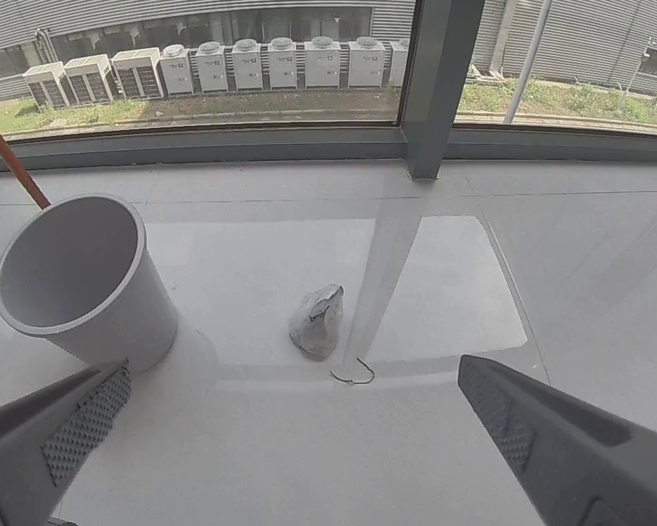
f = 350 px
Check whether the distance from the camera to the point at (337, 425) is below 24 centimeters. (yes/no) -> no
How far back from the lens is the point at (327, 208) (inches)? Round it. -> 30 inches
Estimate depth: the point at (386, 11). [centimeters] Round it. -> 62 centimeters
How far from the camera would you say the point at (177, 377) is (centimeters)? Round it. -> 54 centimeters
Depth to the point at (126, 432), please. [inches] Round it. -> 19 inches
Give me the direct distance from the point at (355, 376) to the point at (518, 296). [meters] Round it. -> 0.36 meters
